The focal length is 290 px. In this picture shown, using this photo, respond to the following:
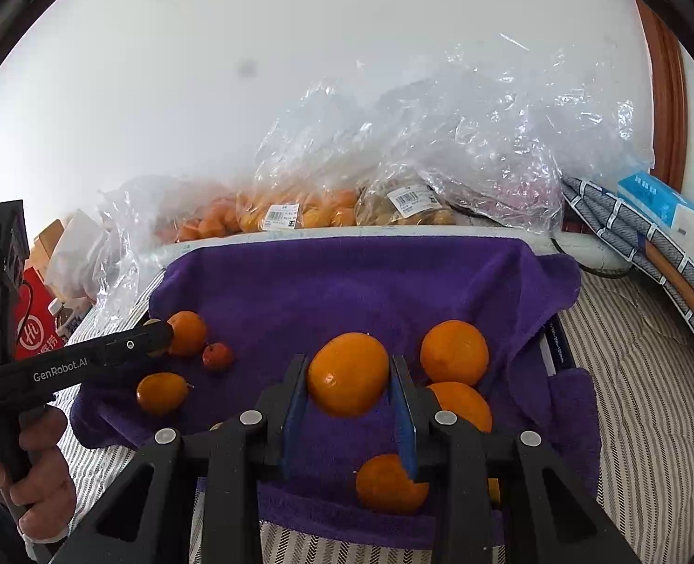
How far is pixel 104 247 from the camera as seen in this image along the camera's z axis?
298mm

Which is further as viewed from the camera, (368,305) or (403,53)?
(403,53)

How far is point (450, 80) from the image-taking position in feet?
0.772

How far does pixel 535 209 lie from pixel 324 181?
0.248m

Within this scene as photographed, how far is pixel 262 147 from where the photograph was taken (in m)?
0.360

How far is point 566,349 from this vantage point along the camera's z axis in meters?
0.126

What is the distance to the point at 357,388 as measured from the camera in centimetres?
9.9

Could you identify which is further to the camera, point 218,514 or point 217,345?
point 217,345

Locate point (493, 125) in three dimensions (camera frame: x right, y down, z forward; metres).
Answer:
(0.147, -0.158, 0.230)

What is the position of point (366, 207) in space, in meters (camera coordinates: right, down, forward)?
(0.021, -0.082, 0.306)

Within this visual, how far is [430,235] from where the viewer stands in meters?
0.232

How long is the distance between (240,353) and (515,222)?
10.08 inches

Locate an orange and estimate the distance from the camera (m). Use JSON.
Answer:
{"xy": [348, 374], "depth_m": 0.100}

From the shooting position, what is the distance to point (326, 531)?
0.084 meters

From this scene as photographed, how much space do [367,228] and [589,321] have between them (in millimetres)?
219

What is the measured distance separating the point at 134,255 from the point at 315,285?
0.809 feet

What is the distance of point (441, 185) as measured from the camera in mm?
255

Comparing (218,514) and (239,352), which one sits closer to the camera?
(218,514)
